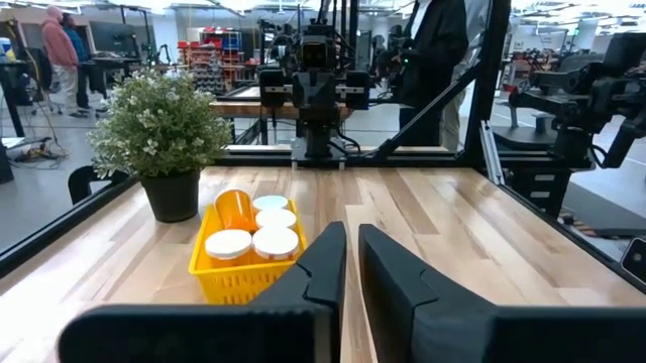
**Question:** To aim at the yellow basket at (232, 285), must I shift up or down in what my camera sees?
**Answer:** down

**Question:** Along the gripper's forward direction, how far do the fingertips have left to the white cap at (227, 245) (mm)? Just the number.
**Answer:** 180

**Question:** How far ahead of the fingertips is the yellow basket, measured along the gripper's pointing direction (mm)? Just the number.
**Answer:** 162

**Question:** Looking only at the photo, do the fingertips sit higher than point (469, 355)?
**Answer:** yes

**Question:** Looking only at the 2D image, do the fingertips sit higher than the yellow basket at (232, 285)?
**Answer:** yes

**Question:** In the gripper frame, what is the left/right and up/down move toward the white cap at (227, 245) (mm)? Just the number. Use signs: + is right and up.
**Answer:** -105, -108

